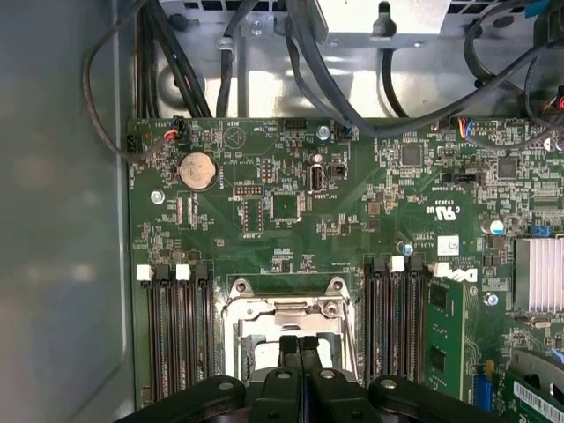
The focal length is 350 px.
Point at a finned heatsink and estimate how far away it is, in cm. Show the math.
Pixel: (539, 259)
Edges: (539, 239), (539, 311)
Size in pixels = 311 - 239 = 72 px
Physical size ≈ 4.2 cm
Depth = focal length · physical size / size in pixels = 350 · 4.2 / 72 = 20.4 cm
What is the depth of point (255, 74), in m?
0.211
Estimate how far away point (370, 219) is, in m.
0.203
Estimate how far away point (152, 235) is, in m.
0.198
